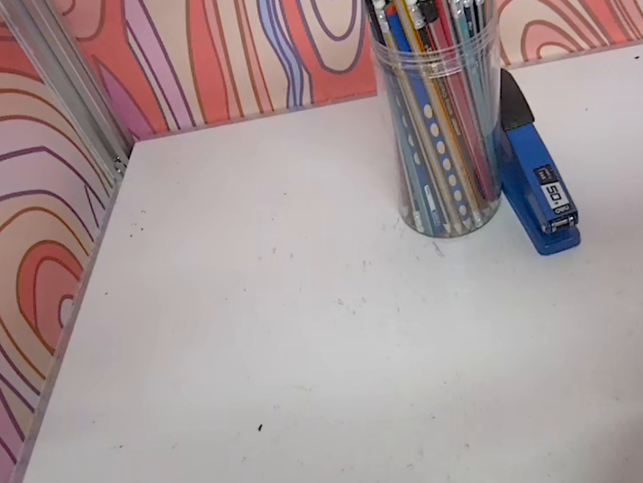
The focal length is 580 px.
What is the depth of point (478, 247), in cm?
45.2
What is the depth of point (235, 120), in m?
0.644
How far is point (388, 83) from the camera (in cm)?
37.9
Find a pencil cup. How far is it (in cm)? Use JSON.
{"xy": [437, 89], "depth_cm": 36.7}
